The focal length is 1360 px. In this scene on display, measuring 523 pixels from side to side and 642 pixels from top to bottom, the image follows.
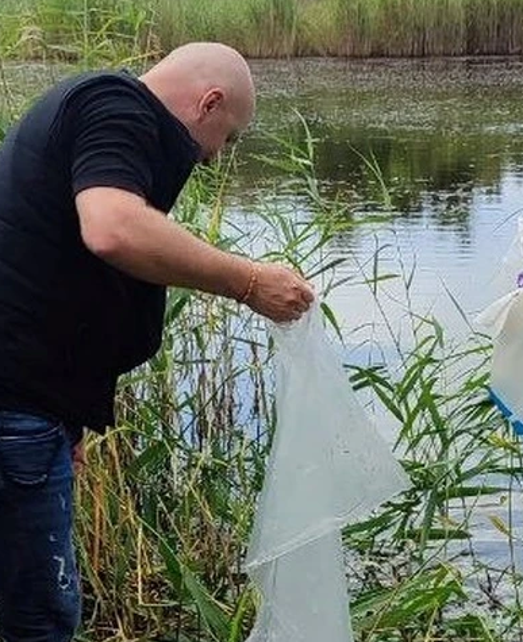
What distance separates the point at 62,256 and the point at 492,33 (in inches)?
685

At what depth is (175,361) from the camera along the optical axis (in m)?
4.28

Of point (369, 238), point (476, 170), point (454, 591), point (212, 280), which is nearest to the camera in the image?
point (212, 280)

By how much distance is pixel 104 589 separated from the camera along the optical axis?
12.4 feet

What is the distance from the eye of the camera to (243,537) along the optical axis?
13.5 ft

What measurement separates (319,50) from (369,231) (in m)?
13.2

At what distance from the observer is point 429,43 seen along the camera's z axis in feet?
65.0

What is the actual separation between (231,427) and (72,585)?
1582 millimetres

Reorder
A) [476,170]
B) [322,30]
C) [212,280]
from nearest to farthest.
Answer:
[212,280]
[476,170]
[322,30]

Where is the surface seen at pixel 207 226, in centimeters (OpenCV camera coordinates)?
(-17, -30, 444)

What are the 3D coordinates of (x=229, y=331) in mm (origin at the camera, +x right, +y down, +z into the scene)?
(-103, 36, 4403)

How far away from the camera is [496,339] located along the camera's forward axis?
3204mm

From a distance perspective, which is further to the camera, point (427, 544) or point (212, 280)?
point (427, 544)

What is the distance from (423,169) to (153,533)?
7.94 metres

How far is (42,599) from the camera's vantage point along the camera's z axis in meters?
2.76

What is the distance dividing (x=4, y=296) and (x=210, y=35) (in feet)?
43.2

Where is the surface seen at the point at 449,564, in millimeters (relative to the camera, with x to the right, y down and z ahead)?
(583, 755, 4162)

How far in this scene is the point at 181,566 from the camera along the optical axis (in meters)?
3.65

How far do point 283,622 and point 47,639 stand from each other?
0.48m

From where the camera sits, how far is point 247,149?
10728 millimetres

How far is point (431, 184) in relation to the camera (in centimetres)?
1084

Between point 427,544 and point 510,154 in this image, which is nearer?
point 427,544
